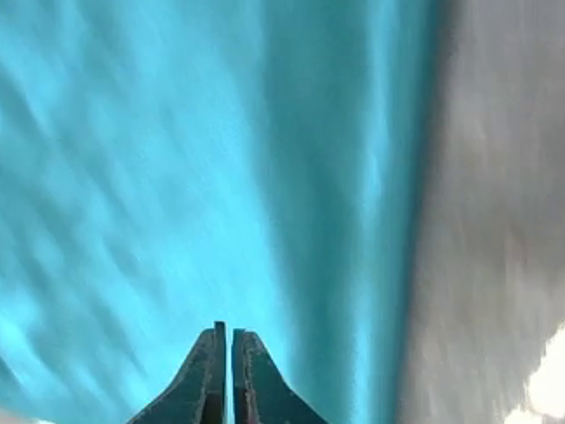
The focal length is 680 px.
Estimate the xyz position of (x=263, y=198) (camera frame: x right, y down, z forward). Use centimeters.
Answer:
(-0.6, -0.4, 19.9)

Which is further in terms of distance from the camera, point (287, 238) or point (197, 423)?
point (287, 238)

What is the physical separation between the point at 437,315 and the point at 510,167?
0.04 meters

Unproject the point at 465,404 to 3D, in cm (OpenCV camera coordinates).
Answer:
(5.1, 5.4, 19.2)

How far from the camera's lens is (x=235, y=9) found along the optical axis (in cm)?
18.6

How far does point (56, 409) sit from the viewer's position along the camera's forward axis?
264 millimetres

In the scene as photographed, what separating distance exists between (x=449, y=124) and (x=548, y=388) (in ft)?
0.24

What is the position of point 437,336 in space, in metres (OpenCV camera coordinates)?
(0.043, 0.035, 0.189)

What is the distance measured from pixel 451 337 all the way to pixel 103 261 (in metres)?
0.12

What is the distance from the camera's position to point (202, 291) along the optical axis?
0.714ft

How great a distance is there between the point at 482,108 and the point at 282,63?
0.05 meters

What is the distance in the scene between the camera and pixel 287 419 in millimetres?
94

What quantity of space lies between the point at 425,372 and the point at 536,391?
0.03 metres

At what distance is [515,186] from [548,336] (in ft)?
0.13

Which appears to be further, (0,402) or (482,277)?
(0,402)

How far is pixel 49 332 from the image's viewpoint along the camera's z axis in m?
0.25

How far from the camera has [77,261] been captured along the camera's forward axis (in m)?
0.23

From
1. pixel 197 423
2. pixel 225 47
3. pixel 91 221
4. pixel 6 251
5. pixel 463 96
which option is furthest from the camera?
pixel 6 251

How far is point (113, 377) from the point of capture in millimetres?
245

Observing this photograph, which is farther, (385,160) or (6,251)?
(6,251)

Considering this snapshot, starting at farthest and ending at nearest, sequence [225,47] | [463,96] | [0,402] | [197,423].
[0,402], [225,47], [463,96], [197,423]

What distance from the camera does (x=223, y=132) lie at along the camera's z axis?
0.20 meters

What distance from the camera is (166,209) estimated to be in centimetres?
21.4
